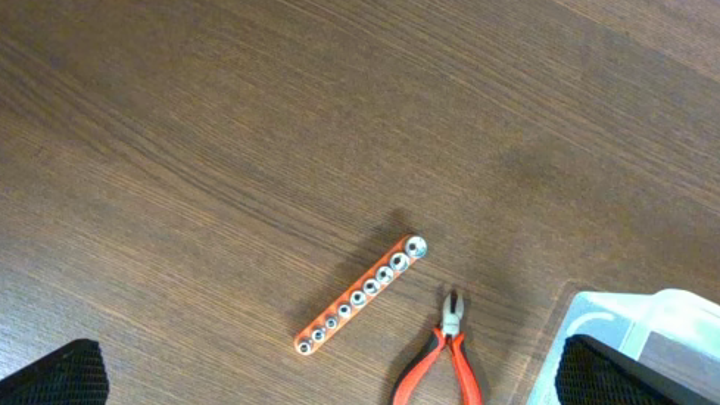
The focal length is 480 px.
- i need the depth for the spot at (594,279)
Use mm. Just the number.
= 388
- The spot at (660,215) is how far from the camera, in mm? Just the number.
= 400
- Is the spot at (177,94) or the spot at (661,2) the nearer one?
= spot at (177,94)
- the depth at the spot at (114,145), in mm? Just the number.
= 349
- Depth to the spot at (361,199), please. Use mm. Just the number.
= 370
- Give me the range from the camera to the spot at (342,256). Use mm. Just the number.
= 364
